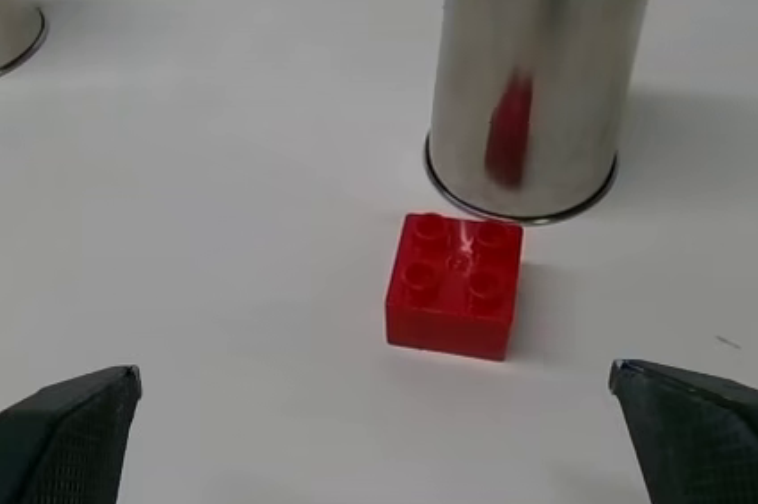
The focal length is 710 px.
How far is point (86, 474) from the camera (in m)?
0.080
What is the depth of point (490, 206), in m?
0.214
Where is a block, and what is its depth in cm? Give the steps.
Position in the image: (451, 297)
Edge pixels: (443, 353), (463, 220)
Span in the image = √((463 − 443)² + (353 − 220)²) = 134 px
Real span ≈ 3.7 cm
Distance from the camera = focal length × real span ÷ span in the image = 710 × 3.7 ÷ 134 = 19.6 cm
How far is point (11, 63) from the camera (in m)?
0.287
